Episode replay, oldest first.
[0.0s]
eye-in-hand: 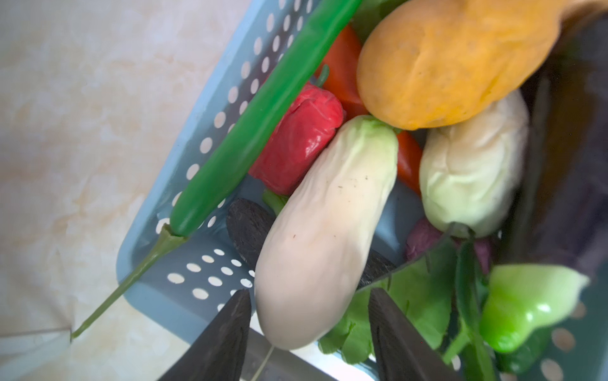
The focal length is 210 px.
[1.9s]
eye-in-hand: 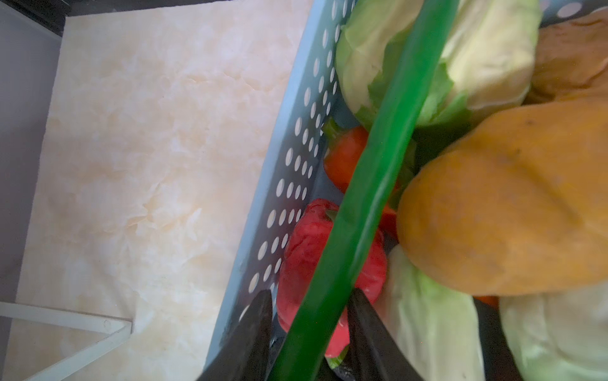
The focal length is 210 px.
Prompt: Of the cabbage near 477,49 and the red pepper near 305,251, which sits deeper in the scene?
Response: red pepper

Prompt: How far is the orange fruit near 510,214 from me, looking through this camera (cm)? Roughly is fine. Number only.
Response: 6

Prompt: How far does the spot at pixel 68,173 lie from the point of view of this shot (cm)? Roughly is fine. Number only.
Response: 22

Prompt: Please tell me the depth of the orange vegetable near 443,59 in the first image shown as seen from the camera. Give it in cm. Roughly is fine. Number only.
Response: 9

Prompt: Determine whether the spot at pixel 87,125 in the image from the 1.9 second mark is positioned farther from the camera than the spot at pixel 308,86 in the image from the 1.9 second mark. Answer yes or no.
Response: yes

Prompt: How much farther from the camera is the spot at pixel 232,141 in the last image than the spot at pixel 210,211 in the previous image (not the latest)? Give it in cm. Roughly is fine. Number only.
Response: 9

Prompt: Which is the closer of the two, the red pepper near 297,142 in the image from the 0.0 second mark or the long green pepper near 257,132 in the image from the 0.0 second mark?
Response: long green pepper

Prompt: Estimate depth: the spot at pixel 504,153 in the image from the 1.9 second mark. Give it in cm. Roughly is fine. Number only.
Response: 7

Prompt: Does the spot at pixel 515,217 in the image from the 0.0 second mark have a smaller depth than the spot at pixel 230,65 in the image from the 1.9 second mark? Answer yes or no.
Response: yes

